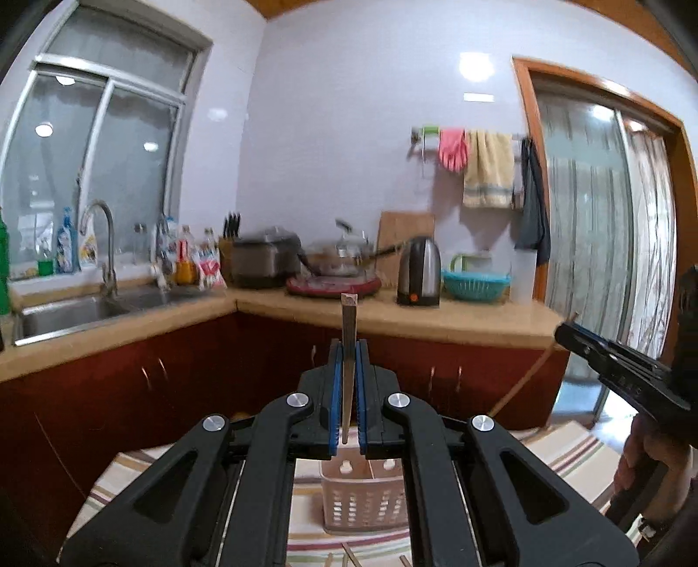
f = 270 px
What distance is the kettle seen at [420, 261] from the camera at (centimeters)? 80.9 centimeters, roughly.
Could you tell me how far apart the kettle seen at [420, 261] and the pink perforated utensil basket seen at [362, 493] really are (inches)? Around 26.8 inches, point to point.
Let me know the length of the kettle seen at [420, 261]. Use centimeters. Around 21.6 centimeters, longest side.
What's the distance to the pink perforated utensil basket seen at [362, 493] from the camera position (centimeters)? About 23.2 centimeters.
